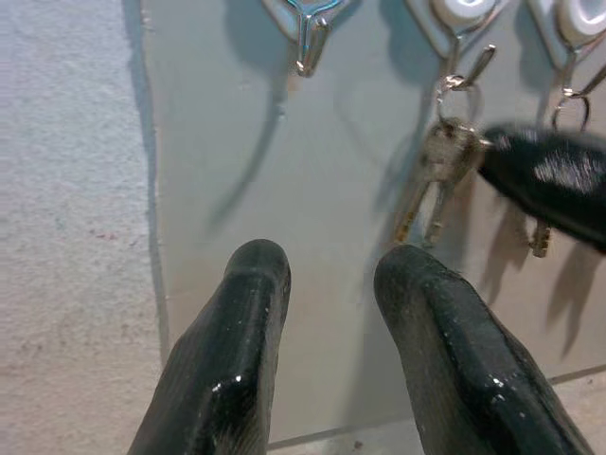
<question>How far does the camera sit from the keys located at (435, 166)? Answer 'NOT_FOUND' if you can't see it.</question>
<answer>The distance from the camera to the keys located at (435, 166) comes out to 6.2 inches.</answer>
